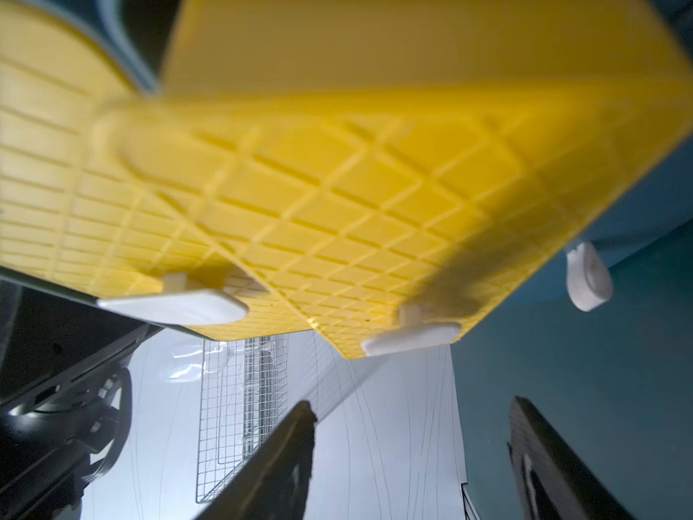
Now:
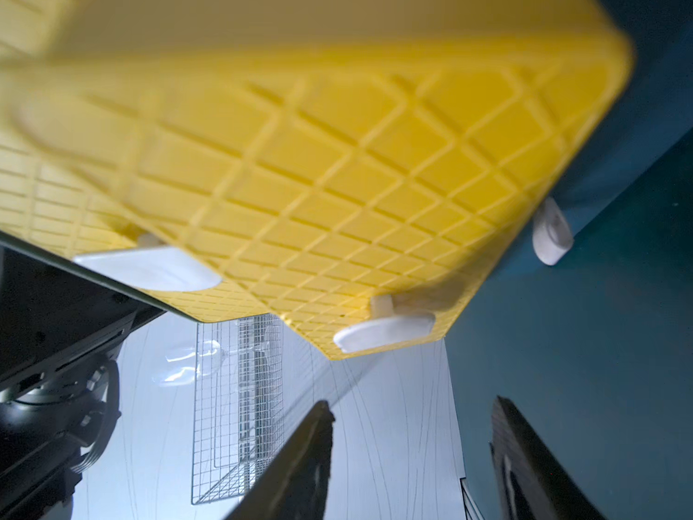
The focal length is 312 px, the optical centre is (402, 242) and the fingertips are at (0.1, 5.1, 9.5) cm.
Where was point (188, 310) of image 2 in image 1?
[204, 331]
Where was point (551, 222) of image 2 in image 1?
[587, 268]
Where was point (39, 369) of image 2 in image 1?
[55, 382]
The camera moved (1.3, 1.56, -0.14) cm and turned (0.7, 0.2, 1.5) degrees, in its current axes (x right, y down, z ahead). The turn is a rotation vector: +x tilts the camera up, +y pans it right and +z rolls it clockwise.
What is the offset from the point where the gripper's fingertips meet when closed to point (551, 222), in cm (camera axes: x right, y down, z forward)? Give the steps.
Same point in image 1: (587, 268)
Lens distortion: small, but non-square pixels can throw off triangulation
Depth by eye ≈ 12.1 cm
Right of the camera = (x - centre x) × depth / focal length = (551 - 402) × 12.1 / 312 = 5.8 cm
Down from the camera = (y - centre y) × depth / focal length = (222 - 242) × 12.1 / 312 = -0.8 cm
From the fingertips = (right, down, depth) - fingertips = (5.8, -0.8, 12.1) - (0.1, 5.1, 9.5) = (5.7, -5.9, 2.6) cm
Between the fingers? no
